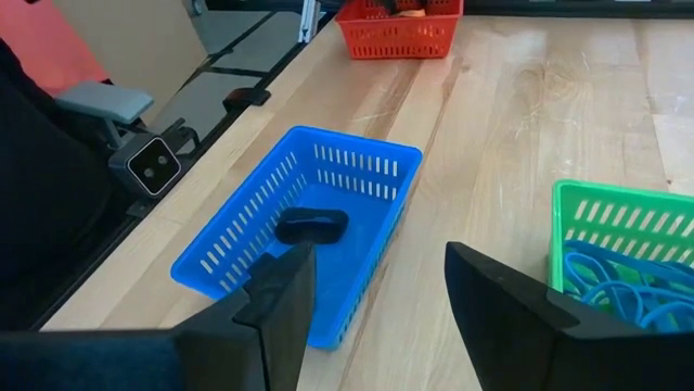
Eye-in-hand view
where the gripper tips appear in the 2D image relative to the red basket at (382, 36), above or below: below
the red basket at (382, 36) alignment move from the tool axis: 32 mm right and 87 mm up
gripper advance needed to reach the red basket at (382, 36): 378 mm
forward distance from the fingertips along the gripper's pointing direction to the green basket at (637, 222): 99 mm
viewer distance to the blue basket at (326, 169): 304 mm
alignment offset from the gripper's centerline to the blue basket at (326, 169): 29 mm left and 31 mm down
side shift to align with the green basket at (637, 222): 168 mm right
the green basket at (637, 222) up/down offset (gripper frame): 35 mm down
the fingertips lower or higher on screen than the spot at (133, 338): higher
